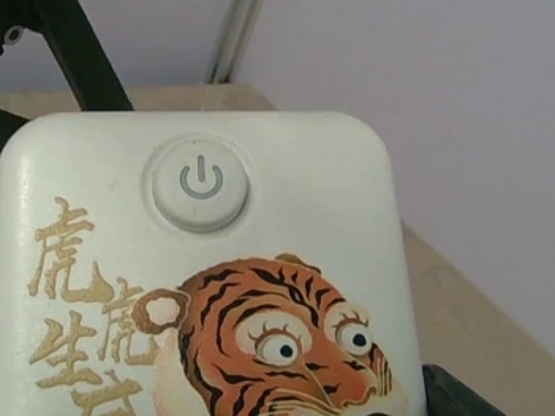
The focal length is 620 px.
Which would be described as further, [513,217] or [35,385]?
[513,217]

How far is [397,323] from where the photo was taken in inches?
3.24

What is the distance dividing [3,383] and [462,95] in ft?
2.014

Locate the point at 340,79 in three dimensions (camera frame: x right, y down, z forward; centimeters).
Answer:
(7.2, -15.1, 73.8)

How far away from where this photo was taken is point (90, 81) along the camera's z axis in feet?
0.443

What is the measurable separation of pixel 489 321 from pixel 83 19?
557 millimetres

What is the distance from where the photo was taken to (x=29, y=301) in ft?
0.242

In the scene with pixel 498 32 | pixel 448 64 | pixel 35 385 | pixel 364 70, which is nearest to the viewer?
pixel 35 385

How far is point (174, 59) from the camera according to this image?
81.2 cm

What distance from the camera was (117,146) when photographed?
0.272ft

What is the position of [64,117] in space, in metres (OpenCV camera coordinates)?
(-0.030, -0.013, 0.084)

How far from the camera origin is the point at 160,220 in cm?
8.0

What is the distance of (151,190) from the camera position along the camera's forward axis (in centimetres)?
8.2

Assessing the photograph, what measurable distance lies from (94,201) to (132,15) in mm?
703

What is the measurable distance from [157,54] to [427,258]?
41.8 cm

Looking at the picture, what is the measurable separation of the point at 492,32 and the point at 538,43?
44mm

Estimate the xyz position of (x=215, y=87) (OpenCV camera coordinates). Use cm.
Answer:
(-8.3, -15.9, 81.3)

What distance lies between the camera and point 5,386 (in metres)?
0.070

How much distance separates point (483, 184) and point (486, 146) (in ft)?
0.124

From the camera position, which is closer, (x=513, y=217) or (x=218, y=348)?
(x=218, y=348)

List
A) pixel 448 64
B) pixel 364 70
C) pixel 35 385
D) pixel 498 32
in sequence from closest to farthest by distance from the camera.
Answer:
pixel 35 385, pixel 498 32, pixel 448 64, pixel 364 70

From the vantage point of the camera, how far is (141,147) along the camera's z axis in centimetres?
8.3

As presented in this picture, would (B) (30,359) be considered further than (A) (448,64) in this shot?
No
